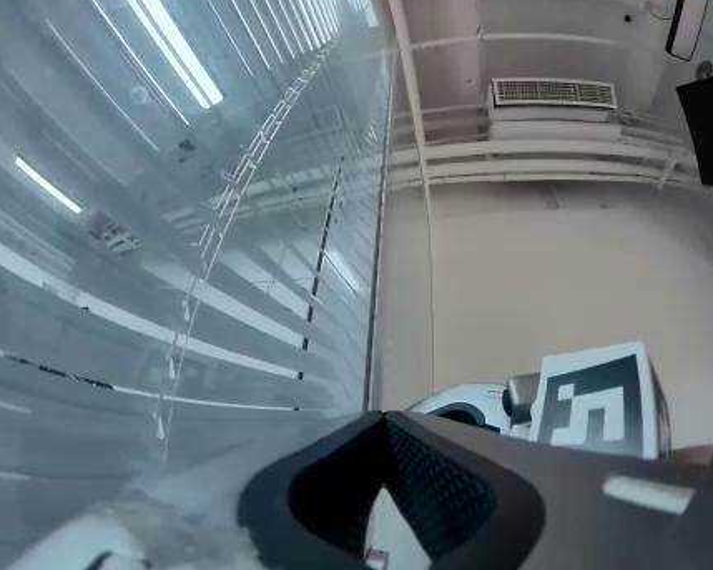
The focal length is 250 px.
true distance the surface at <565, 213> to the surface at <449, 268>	1.19 m
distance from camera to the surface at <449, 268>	1.80 m
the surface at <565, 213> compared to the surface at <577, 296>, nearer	The surface at <577, 296>
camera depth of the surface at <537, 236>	1.69 m
